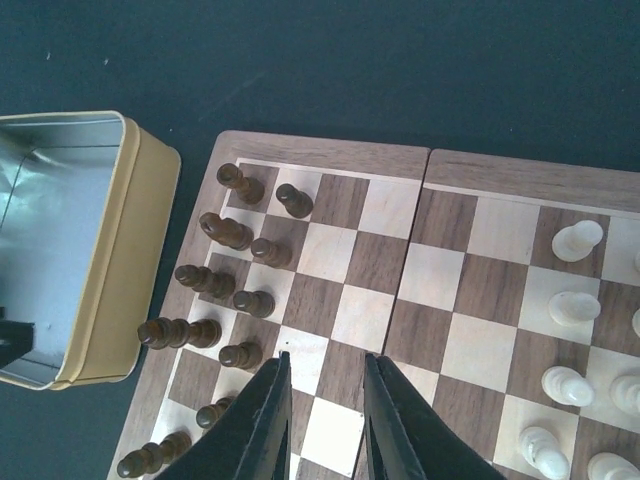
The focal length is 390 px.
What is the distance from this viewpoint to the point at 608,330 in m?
0.171

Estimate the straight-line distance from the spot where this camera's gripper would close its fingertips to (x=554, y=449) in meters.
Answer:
0.118

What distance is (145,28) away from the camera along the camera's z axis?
0.358 meters

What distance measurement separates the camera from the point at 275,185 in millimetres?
243

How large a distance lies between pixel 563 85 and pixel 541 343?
0.151m

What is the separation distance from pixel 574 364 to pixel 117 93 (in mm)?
391

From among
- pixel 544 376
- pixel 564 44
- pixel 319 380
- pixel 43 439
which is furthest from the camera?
pixel 43 439

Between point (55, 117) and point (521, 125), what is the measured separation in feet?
1.031

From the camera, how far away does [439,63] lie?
0.832ft

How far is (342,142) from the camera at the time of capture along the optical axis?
23.5 centimetres

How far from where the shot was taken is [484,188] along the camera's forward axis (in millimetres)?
202

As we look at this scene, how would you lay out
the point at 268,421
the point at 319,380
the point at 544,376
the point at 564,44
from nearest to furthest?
the point at 268,421 → the point at 544,376 → the point at 319,380 → the point at 564,44

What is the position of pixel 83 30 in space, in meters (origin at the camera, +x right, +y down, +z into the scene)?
(-0.234, -0.212, 0.389)

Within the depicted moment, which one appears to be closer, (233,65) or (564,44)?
(564,44)

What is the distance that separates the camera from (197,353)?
23.4cm

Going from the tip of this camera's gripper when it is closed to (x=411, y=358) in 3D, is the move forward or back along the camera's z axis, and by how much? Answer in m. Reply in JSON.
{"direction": "forward", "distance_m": 0.098}

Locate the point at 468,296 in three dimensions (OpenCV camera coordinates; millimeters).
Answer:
(75, 27, 192)

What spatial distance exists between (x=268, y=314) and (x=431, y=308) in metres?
0.089

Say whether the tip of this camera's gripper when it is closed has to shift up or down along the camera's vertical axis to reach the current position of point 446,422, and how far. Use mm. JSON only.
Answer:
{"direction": "down", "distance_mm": 52}

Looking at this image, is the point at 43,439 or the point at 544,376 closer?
the point at 544,376

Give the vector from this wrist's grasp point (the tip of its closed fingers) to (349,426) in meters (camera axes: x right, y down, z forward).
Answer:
(0.014, 0.060, 0.100)

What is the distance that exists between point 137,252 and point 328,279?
0.135m

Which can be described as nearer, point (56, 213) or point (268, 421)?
point (268, 421)

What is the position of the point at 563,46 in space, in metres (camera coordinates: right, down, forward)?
(0.147, -0.116, 0.230)

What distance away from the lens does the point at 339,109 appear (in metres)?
0.269

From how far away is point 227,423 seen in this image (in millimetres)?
61

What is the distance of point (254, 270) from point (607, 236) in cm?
18.1
